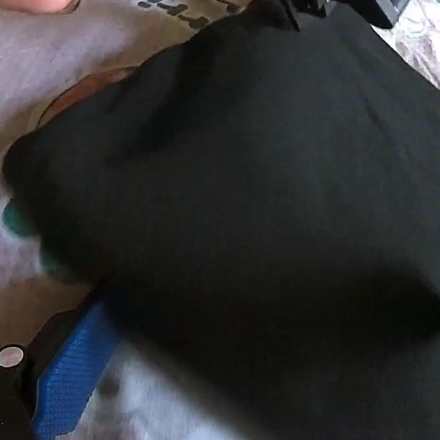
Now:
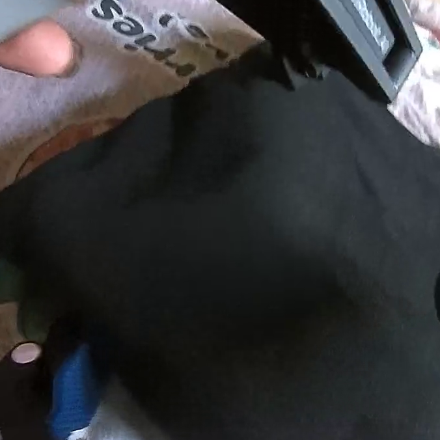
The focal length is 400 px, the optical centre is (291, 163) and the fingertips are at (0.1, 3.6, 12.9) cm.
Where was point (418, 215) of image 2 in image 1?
[429, 148]
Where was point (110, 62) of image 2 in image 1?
[126, 19]
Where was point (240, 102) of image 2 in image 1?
[246, 44]
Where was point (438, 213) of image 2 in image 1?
out of view
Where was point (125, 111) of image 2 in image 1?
[140, 59]
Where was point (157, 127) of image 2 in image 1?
[167, 70]
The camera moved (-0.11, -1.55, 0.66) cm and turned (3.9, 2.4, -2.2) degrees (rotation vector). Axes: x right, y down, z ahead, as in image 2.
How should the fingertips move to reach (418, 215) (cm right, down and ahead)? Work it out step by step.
Match in image 1: (429, 148)
Lens distortion: too large to triangulate
Estimated depth ~ 17.2 cm
Right of the camera ~ 5.7 cm
Down from the camera ~ 2.3 cm
From the fingertips = (right, down, depth) - fingertips = (5.7, 2.3, 17.2) - (0.1, 3.6, 12.9) = (5.6, -1.3, 4.3) cm
If I closed now, would that point be between the fingertips? no
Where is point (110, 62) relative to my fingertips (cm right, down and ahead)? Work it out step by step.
Match in image 1: (126, 19)
Lens distortion: too large to triangulate
Estimated depth ~ 17.4 cm
Right of the camera ~ -8.7 cm
Down from the camera ~ -4.8 cm
From the fingertips = (right, down, depth) - fingertips = (-8.7, -4.8, 17.4) - (0.1, 3.6, 12.9) = (-8.8, -8.4, 4.5) cm
If I closed now, would that point be between the fingertips? no
